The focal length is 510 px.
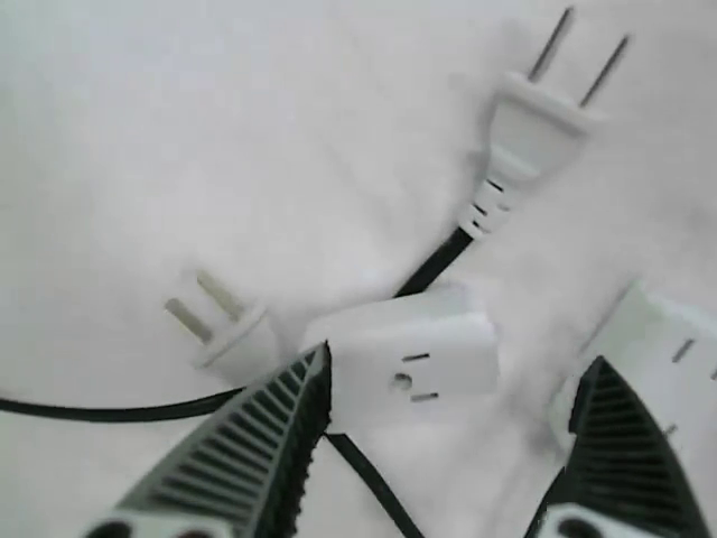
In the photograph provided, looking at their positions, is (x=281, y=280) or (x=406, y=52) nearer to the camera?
(x=406, y=52)

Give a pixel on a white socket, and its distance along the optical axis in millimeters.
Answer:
(410, 359), 119 millimeters

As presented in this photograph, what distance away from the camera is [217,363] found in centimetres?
13.6

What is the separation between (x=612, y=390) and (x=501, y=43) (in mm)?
73

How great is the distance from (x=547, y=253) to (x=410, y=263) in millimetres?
32

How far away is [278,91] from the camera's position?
4.18 inches

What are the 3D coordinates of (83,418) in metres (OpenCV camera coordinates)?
(-0.075, 0.044, 0.145)

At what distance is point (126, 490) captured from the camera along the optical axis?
0.514ft

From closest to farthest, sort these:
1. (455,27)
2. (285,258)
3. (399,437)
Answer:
(455,27) < (285,258) < (399,437)

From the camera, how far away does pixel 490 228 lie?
0.117 m

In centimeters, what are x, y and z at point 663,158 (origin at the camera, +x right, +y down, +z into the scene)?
(6.9, -2.3, 11.1)

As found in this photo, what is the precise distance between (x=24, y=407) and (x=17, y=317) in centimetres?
3.0

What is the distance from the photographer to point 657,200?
11.5cm

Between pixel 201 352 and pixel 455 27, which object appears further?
pixel 201 352

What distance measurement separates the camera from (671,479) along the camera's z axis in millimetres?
82

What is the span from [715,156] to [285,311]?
0.104m

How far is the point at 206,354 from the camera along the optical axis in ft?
0.441

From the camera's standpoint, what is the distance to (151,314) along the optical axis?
0.425 feet
